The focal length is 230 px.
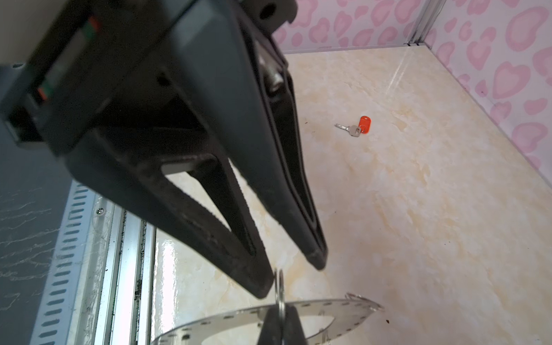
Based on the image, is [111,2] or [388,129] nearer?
[111,2]

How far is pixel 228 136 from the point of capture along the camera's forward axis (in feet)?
0.219

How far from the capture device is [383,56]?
2.107 ft

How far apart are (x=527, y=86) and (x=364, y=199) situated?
43.3cm

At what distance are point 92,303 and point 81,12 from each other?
1.150 feet

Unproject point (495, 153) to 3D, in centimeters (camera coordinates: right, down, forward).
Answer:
(44.9, -3.5, 47.2)

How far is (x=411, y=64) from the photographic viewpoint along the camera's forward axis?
0.629 metres

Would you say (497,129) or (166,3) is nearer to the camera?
(166,3)

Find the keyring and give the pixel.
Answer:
(230,321)

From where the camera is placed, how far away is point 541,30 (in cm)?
46.1

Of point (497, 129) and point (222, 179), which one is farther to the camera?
point (497, 129)

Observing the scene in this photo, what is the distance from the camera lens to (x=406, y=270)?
0.335 metres

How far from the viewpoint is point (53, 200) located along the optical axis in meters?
0.366

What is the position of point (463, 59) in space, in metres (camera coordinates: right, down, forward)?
(0.483, -0.271, 0.610)

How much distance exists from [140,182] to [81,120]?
0.023 meters

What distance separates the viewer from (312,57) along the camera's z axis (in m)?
0.618

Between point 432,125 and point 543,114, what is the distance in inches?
7.81

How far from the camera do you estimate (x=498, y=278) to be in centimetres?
33.4
